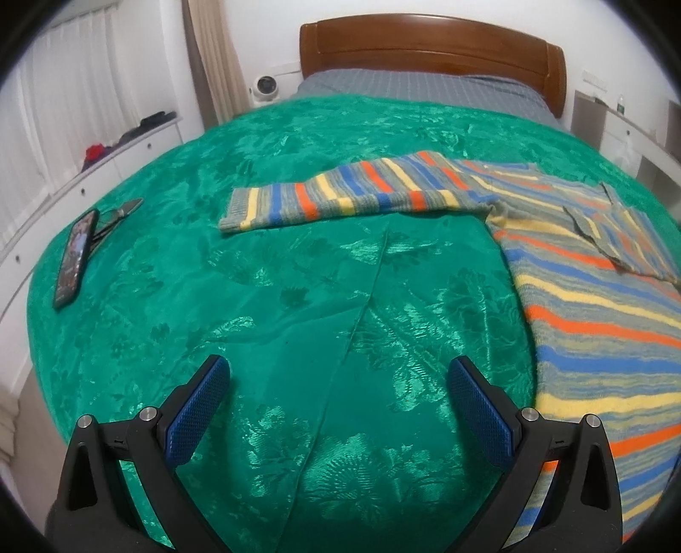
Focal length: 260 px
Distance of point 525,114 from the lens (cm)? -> 81.6 cm
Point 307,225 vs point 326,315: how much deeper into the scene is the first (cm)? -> 6.2 cm
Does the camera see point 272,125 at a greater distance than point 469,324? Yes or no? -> yes
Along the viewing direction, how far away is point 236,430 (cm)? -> 10.4 cm
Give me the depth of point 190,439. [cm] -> 6.6 cm
